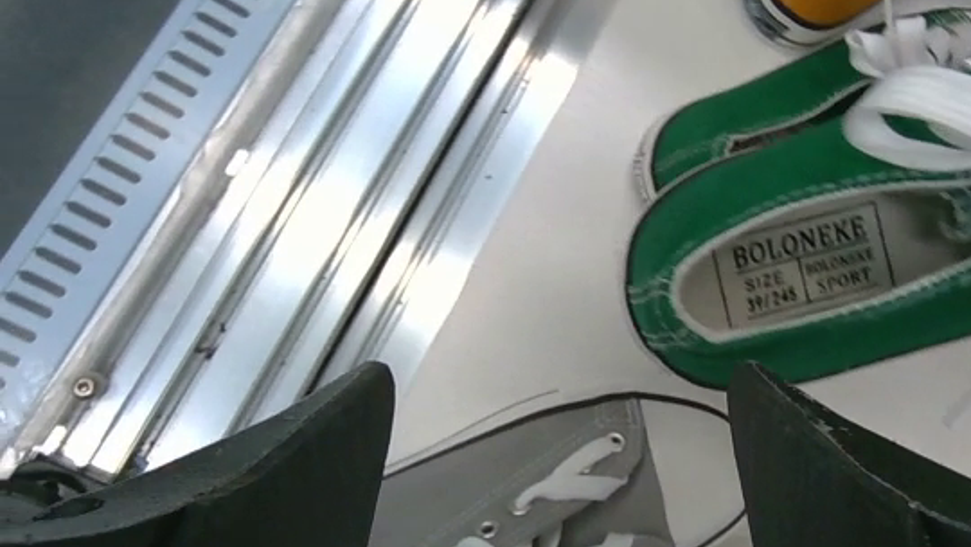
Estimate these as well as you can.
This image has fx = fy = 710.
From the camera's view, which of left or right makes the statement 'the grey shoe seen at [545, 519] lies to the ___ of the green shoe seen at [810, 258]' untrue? right
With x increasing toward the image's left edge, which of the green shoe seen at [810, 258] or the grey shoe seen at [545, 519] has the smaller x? the green shoe
